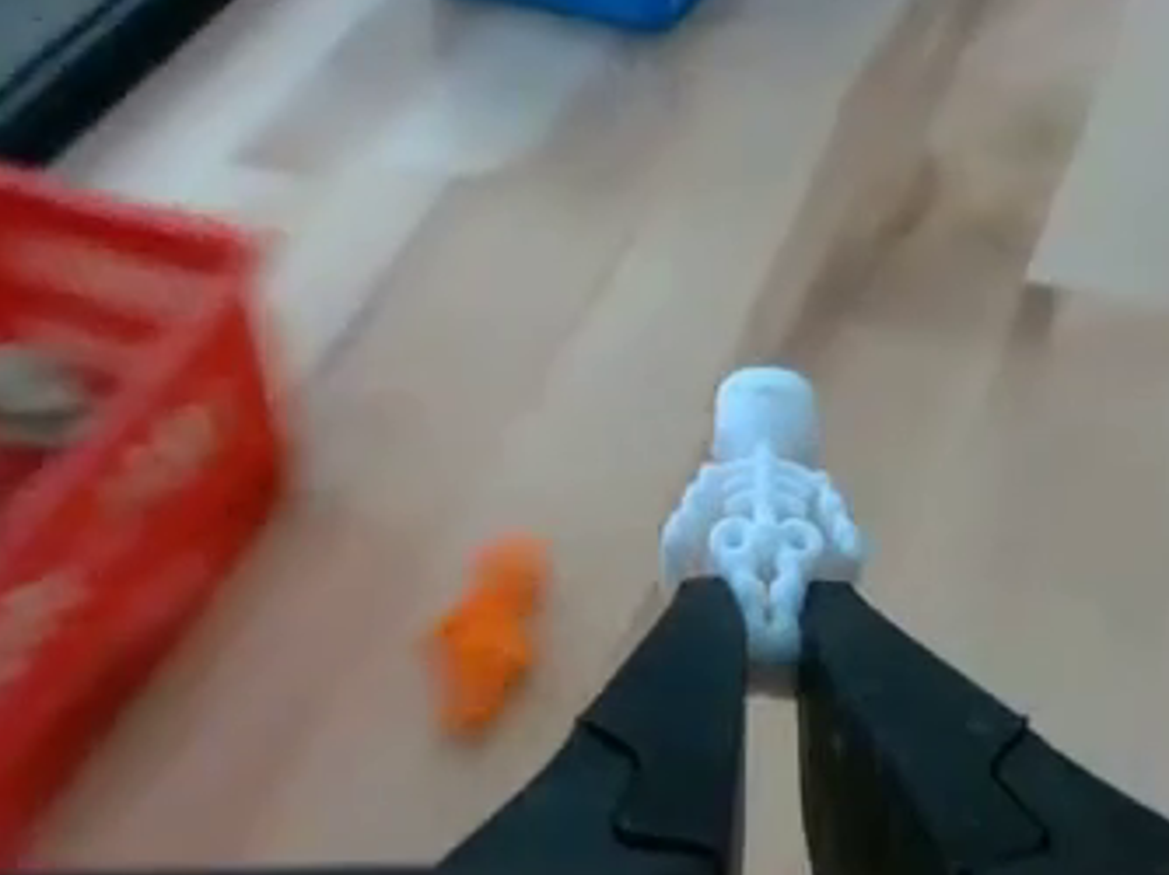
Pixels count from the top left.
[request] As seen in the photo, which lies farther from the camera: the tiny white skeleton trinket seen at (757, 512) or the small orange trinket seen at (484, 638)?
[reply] the small orange trinket
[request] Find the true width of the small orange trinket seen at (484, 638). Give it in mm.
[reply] 19 millimeters
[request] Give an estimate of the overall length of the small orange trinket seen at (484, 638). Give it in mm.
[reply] 37 millimeters
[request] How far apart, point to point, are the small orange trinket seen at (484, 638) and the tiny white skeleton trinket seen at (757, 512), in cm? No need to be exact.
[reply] 10 centimeters
